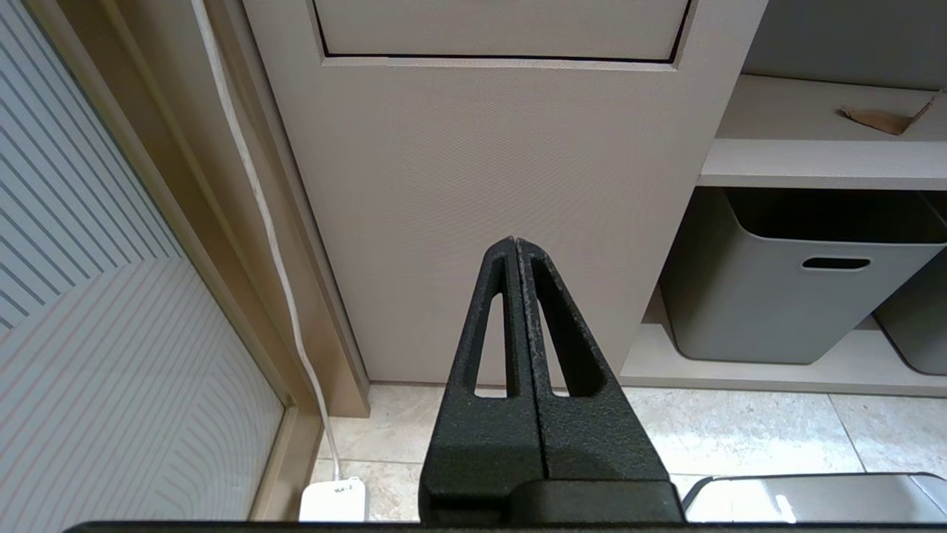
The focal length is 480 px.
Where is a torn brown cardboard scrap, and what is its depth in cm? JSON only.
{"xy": [885, 121], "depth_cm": 53.9}
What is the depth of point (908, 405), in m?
0.79
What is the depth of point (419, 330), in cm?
70.4
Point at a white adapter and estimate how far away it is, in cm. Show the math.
Pixel: (334, 502)
Endpoints: (301, 499), (367, 499)
Size in the image = 367 − 301 = 66 px
Actual size ≈ 9.7 cm
Distance from the camera = focal length × actual size / size in the image = 480 × 9.7 / 66 = 70.5 cm
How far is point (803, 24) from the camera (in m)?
0.56
